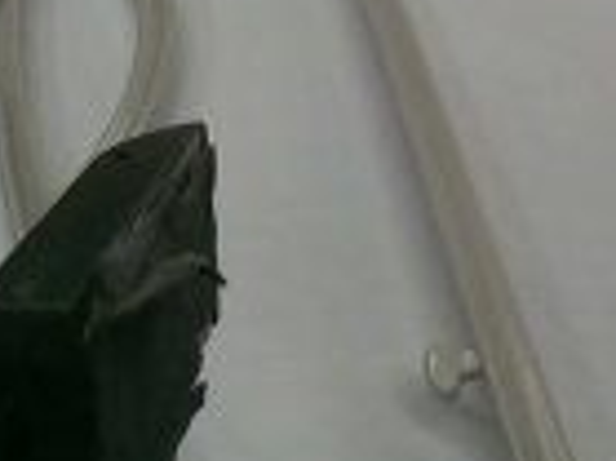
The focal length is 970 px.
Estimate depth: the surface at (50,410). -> The camera is 7.4 cm from the surface at (50,410).
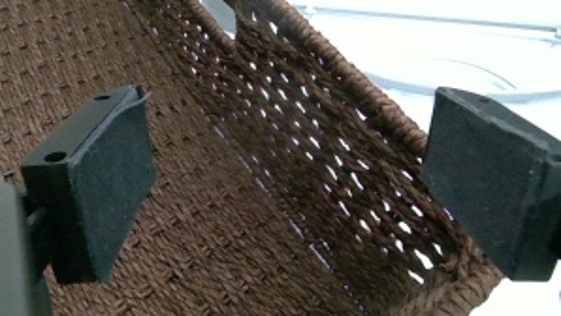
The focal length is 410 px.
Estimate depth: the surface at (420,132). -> The camera is 13.7 cm from the surface at (420,132).
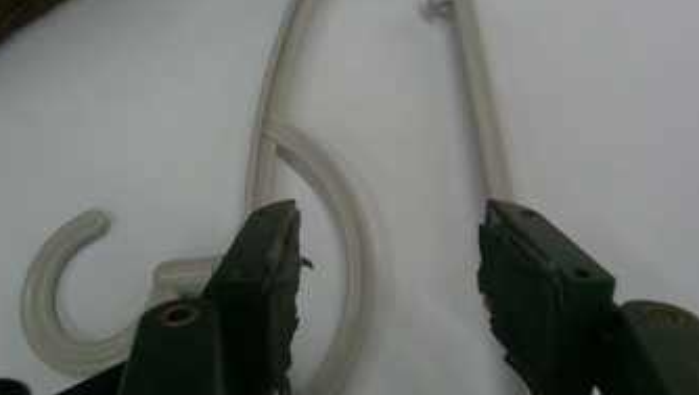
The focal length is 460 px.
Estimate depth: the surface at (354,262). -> The camera is 16.9 cm from the surface at (354,262).
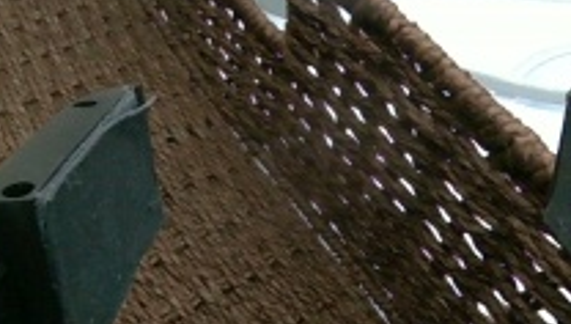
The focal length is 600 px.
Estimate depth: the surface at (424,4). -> The camera is 34.7 cm from the surface at (424,4).
